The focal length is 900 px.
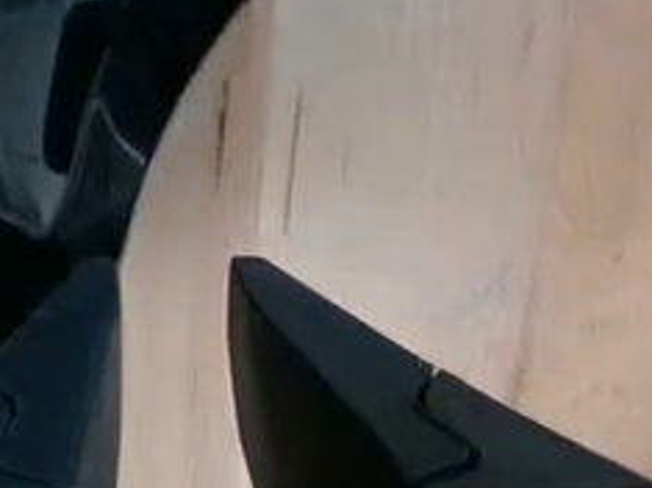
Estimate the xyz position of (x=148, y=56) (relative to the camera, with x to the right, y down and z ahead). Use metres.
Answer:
(-0.026, -0.028, 0.131)

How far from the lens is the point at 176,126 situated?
15.3 cm

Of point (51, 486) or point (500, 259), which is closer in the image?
point (51, 486)

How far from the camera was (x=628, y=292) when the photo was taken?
16.0 cm

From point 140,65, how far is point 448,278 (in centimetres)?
6.3

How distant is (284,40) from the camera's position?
14.8 cm

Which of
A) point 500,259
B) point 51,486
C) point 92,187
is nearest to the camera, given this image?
point 51,486

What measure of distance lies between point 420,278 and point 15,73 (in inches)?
2.96

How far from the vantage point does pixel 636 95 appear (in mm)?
150

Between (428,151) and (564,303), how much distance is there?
0.033m

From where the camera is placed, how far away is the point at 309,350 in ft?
0.272

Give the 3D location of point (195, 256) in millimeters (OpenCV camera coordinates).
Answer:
(-23, 2, 160)

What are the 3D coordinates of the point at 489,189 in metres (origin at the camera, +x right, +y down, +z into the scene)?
(0.025, -0.009, 0.155)

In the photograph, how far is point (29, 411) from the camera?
0.217 feet

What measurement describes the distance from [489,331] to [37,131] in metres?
0.082

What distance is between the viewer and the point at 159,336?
0.542ft

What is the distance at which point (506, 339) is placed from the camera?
0.163 metres

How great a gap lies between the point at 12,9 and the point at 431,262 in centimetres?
8.0

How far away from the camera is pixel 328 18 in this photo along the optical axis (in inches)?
5.79

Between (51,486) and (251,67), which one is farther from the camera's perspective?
(251,67)

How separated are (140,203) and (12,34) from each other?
0.129ft

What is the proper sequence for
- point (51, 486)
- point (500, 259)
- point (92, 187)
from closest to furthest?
point (51, 486)
point (92, 187)
point (500, 259)
